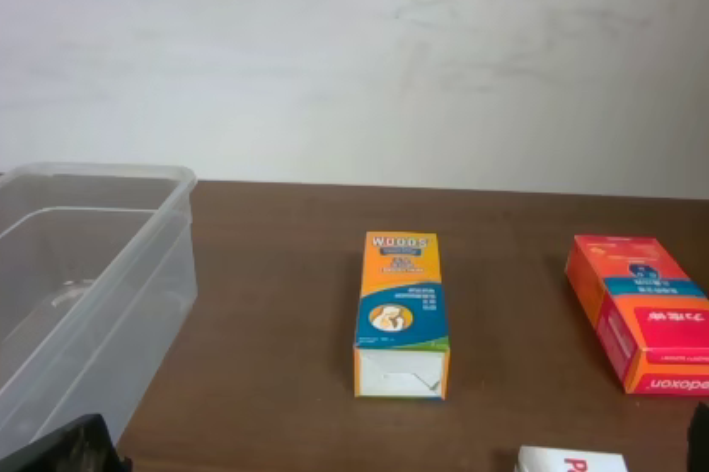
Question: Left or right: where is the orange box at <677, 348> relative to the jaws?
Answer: right

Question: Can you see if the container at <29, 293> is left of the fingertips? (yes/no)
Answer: yes

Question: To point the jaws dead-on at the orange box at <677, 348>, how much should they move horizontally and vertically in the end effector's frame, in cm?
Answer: right: 17.6 cm and down: 12.2 cm

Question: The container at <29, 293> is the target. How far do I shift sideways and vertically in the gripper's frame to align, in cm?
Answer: left: 25.8 cm and down: 13.1 cm

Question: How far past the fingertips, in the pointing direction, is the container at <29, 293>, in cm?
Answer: 27.8 cm

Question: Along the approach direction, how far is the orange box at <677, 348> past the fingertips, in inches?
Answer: 7.9 in

